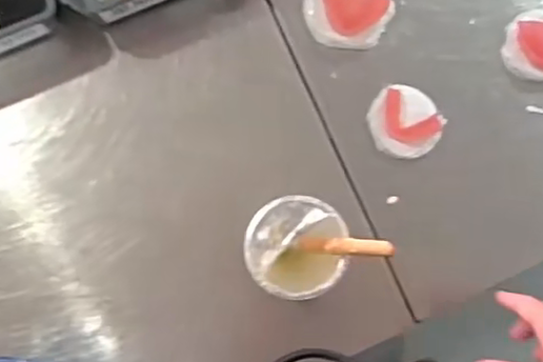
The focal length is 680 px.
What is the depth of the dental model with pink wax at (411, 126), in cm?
67.2
